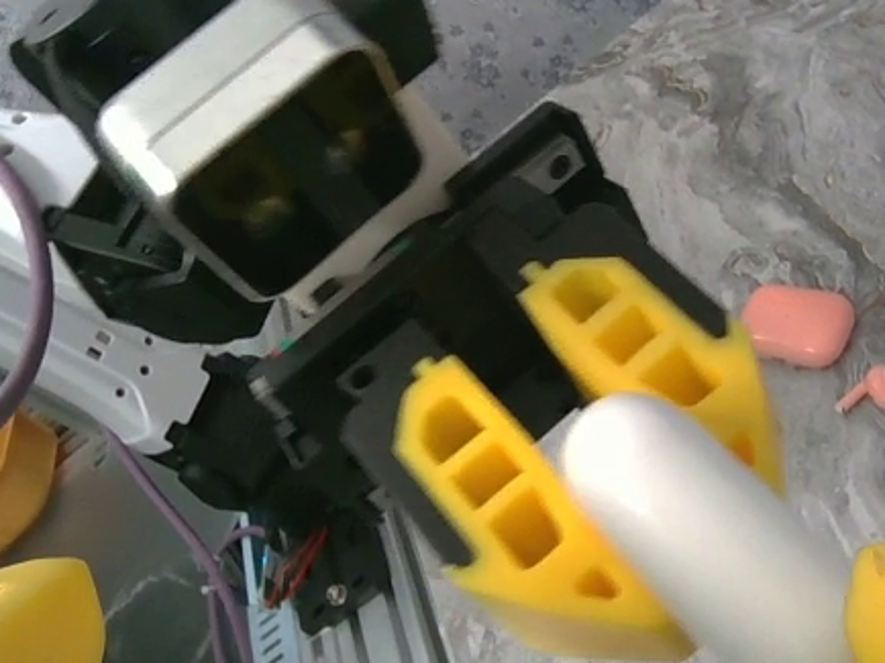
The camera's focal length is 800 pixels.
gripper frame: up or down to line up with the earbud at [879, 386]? Down.
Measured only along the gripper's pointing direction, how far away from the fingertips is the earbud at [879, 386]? About 26.1cm.
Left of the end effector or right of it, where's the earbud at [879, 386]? Right.
